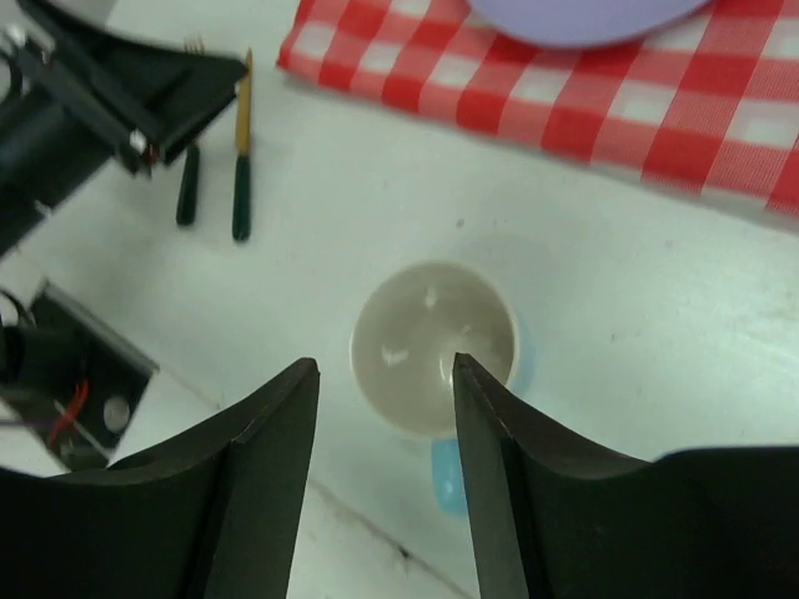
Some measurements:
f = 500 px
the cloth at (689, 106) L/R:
right
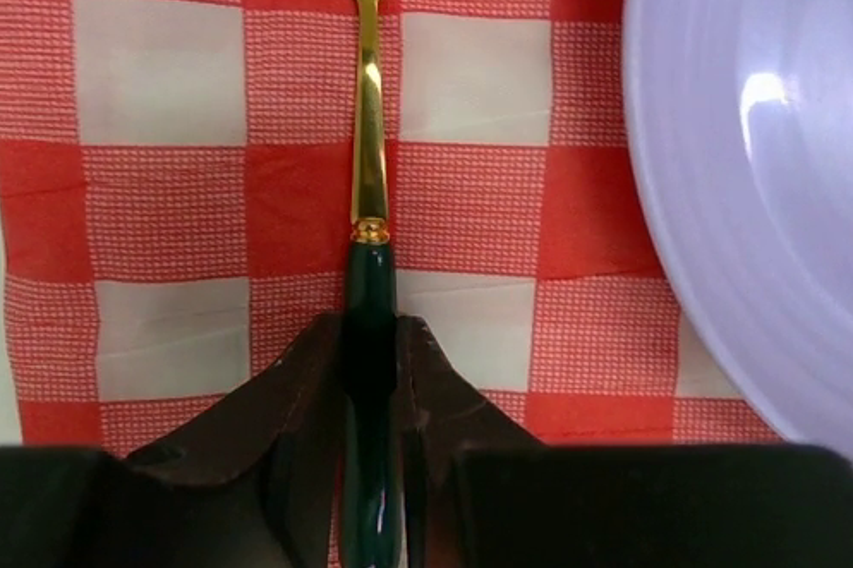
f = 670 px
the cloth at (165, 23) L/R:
left
